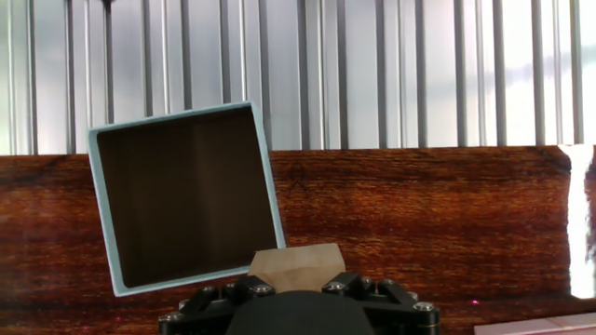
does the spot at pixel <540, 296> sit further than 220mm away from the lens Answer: yes
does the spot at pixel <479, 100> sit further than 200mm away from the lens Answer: yes
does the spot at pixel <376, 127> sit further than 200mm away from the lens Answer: yes
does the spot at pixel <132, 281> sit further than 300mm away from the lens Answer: yes
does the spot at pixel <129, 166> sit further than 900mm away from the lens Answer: no
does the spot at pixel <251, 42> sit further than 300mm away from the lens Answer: yes
